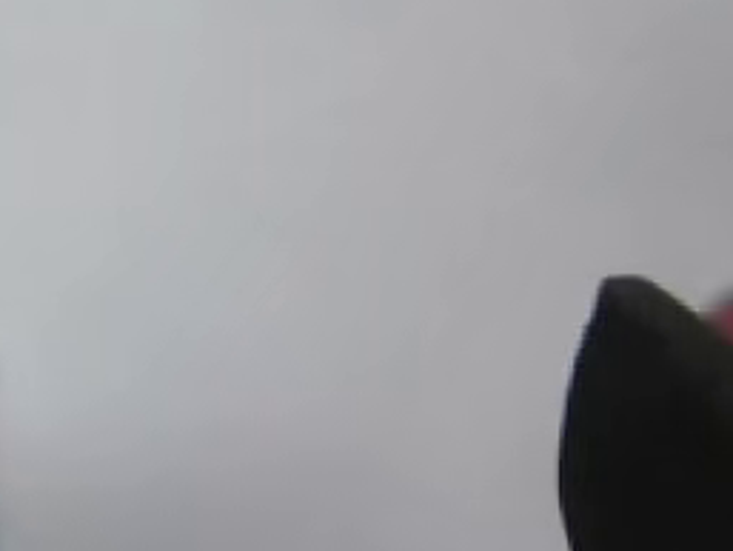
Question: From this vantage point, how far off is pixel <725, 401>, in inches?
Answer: 4.0 in

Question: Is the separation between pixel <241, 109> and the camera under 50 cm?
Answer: Yes

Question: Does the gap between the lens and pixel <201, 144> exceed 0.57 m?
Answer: No

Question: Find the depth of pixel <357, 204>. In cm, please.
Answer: 26.5 cm

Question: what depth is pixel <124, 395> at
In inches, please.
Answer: 10.0 in

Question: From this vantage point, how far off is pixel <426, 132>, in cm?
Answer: 26.8 cm

